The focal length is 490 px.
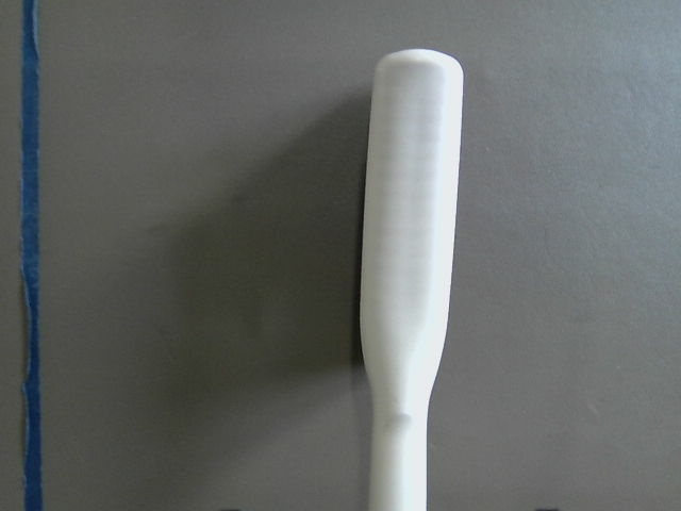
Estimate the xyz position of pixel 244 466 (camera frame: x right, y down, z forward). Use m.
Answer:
(-0.054, 0.119, 0.275)

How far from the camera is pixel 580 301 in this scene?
0.886ft

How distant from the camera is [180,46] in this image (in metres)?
0.269

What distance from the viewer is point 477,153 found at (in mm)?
269

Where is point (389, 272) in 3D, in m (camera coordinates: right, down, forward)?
(0.021, 0.008, 0.210)

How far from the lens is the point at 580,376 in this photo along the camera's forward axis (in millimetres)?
271

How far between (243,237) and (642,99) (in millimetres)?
231

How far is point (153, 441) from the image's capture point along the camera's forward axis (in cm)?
27.5

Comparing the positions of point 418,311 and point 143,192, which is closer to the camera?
point 418,311

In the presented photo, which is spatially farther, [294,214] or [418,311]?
[294,214]

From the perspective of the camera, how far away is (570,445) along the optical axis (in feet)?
0.892

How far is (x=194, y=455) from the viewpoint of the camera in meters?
0.275

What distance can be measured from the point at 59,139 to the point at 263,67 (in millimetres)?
120

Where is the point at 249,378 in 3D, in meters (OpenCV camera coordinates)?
(-0.051, 0.069, 0.273)

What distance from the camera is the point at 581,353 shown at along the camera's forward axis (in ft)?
0.888

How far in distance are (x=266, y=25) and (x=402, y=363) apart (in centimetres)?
19.3

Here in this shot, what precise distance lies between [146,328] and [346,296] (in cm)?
11.3

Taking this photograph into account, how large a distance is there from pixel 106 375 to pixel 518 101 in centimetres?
27.3

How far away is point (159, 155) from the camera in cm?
27.1

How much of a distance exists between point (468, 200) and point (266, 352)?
0.458 feet
